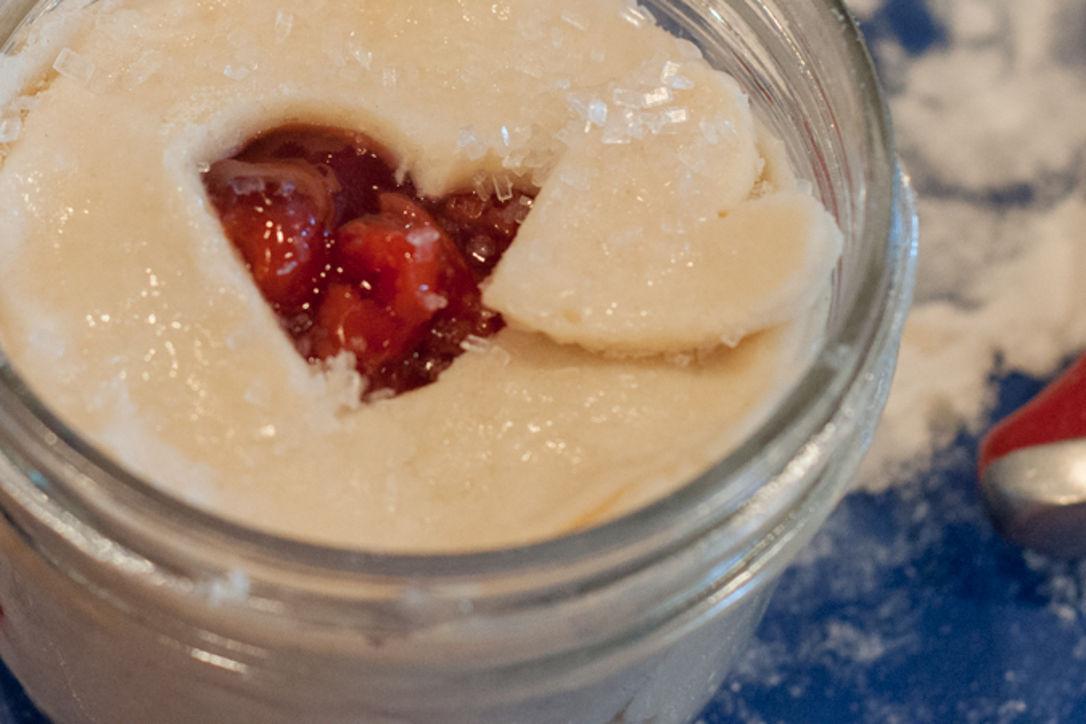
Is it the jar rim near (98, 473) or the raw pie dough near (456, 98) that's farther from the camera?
Looks like the raw pie dough.
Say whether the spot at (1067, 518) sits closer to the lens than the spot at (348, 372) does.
No.
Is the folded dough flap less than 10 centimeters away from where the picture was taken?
No.
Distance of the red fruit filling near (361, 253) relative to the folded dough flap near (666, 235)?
Roughly 2 centimeters in a straight line.
